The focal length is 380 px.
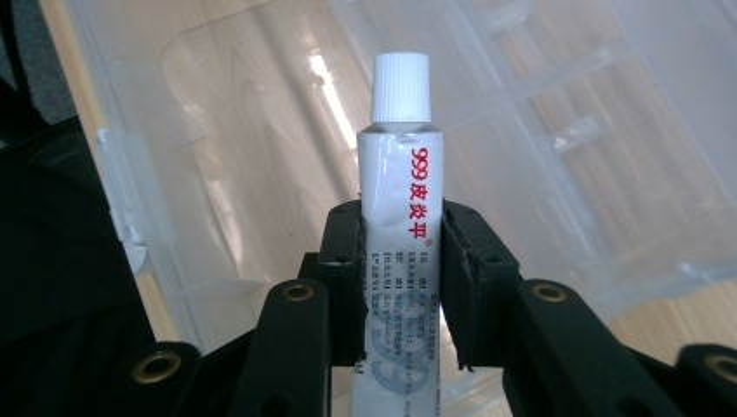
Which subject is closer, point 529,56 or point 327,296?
point 327,296

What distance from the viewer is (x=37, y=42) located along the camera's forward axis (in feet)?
3.421

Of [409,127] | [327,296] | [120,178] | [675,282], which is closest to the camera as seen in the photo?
[327,296]

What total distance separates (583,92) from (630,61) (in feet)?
0.168

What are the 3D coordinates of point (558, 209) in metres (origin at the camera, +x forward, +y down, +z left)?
(0.279, 0.000, -0.143)

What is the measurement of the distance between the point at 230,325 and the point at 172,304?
0.042 metres

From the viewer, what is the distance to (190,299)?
25.8 cm

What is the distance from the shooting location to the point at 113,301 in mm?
275

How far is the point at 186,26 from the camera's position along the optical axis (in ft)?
0.973

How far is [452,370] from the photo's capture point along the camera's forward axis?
0.844 ft

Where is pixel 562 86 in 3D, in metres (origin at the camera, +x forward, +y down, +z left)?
(0.299, -0.099, -0.156)

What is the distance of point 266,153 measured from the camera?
280 mm

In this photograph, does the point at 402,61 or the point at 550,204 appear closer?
the point at 402,61

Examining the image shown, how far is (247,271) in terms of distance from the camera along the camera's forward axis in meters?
0.264

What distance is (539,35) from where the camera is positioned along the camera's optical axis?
30.7 centimetres

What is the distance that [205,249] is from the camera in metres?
0.265

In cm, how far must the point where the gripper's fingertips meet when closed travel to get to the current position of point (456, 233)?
2.5

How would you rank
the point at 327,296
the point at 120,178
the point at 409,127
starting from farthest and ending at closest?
1. the point at 120,178
2. the point at 409,127
3. the point at 327,296

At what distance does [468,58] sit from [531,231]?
145 millimetres

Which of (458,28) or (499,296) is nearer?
(499,296)

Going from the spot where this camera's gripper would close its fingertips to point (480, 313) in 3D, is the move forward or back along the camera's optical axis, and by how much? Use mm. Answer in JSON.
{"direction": "back", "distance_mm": 36}

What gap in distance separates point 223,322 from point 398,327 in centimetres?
19.9

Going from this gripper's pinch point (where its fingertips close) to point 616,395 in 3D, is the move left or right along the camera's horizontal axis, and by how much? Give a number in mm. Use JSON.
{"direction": "right", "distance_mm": 24}

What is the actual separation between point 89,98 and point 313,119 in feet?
0.553

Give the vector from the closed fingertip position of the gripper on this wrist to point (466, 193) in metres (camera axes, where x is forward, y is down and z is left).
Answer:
(0.169, -0.020, -0.065)

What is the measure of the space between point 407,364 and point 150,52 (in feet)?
1.017

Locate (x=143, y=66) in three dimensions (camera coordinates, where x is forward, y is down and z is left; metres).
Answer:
(0.288, -0.110, 0.172)
